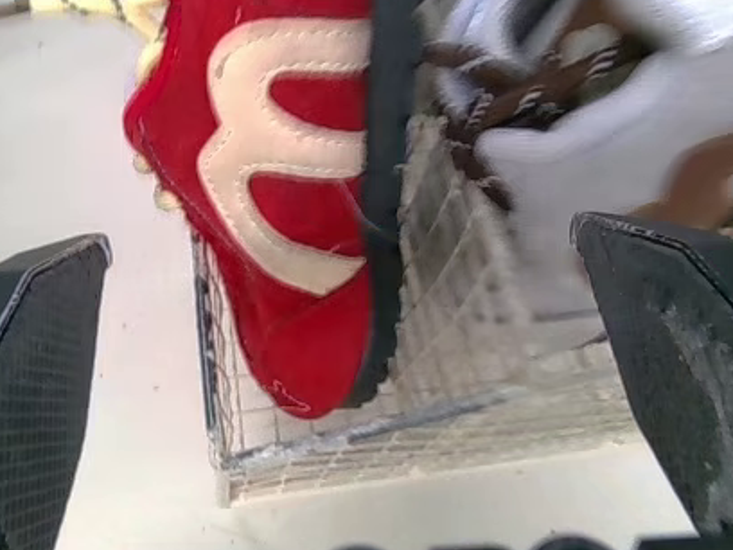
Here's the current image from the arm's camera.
**Question:** Estimate the camera's range to point (370, 288). [centimetres] Answer in JSON.
**Answer:** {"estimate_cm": 16.5}

**Question:** What's the 3D distance point (31, 328) to point (590, 53)? [centimetres] Answer in JSON.
**Answer:** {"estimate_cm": 10.3}

**Question:** Distance of point (31, 328) from the lens? [centimetres] Answer in JSON.
**Answer:** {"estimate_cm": 7.2}

**Question:** Now determine: point (191, 198) or point (575, 96), which is farther from the camera? Answer in JSON.
**Answer:** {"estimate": "point (191, 198)"}

**Question:** Can you tell how far point (590, 53) is from the camera? [centimetres] Answer in JSON.
**Answer:** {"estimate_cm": 12.7}

